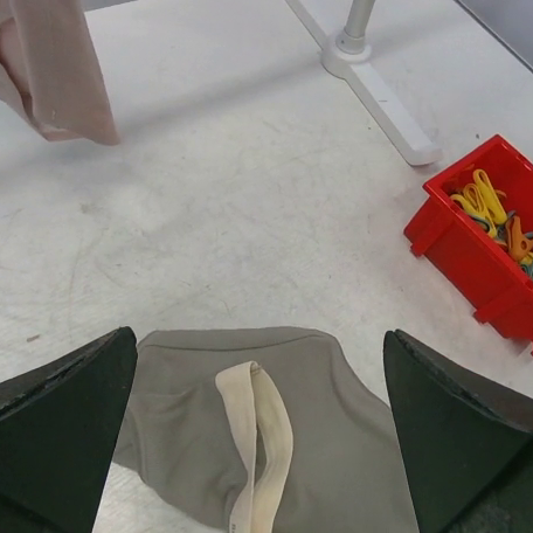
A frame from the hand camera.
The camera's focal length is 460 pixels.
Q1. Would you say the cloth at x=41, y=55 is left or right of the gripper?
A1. Left.

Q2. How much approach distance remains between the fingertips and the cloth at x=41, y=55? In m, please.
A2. 0.186 m.

